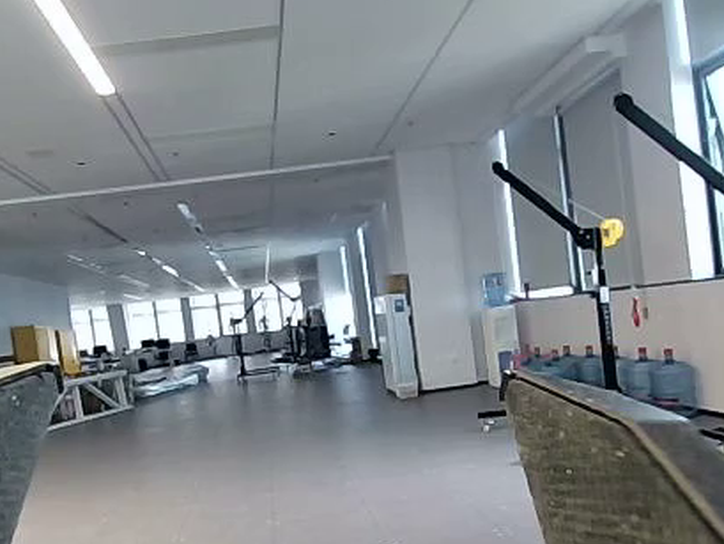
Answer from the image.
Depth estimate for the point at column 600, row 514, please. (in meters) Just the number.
0.069

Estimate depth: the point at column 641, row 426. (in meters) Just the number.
0.065

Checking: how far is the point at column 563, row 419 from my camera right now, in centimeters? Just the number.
7.8

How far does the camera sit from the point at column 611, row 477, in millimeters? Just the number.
67

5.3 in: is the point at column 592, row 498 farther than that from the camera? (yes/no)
no

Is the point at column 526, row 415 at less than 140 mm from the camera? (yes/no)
yes

